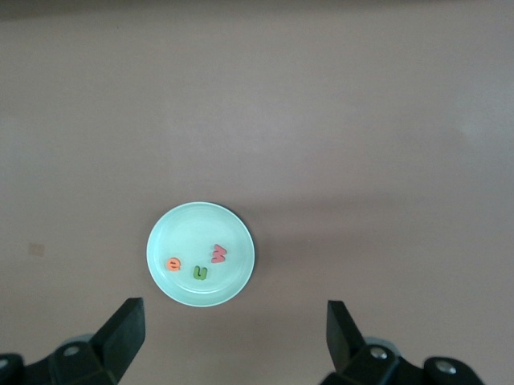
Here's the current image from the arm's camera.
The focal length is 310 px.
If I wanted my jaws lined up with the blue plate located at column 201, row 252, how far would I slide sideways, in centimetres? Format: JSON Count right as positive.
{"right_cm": -9.5}
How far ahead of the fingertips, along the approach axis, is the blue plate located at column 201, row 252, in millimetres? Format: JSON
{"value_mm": 419}
